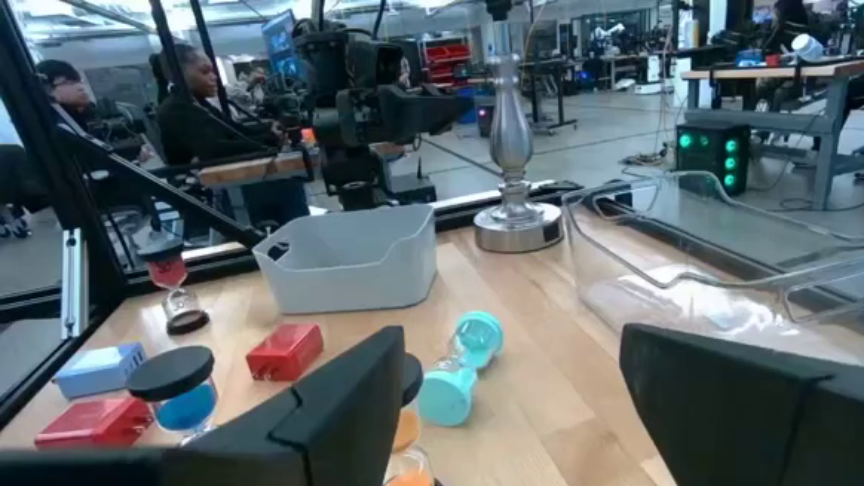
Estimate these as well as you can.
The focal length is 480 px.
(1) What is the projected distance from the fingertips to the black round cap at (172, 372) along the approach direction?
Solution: 14.3 cm.
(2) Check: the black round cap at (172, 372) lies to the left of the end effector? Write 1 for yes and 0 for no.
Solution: 1
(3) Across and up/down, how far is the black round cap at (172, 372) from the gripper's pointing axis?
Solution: Left: 18.5 cm / down: 10.0 cm.
